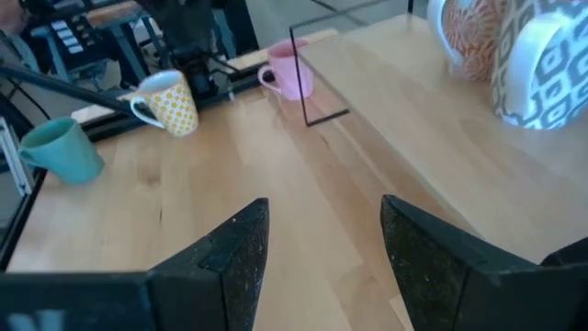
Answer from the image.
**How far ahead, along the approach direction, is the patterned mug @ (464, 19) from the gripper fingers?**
Something like 21.8cm.

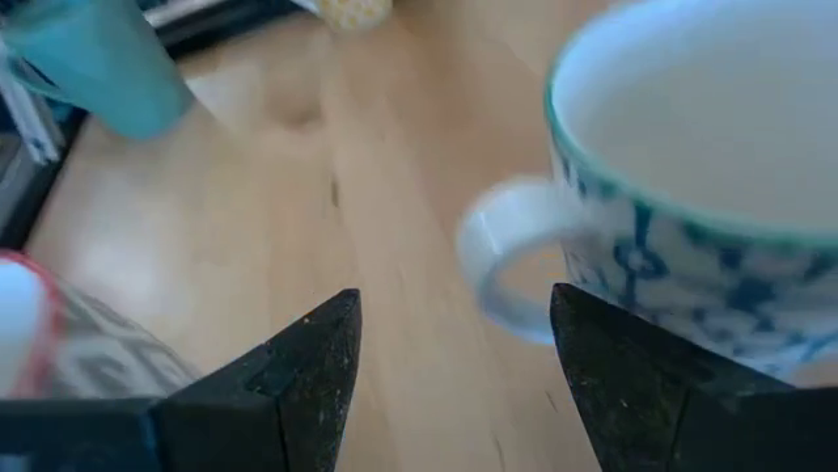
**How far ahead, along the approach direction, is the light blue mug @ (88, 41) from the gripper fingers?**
Something like 22.8cm.

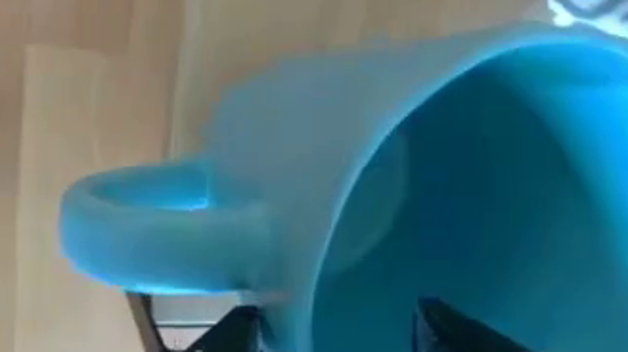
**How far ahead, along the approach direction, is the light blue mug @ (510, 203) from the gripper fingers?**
Something like 4.9cm.

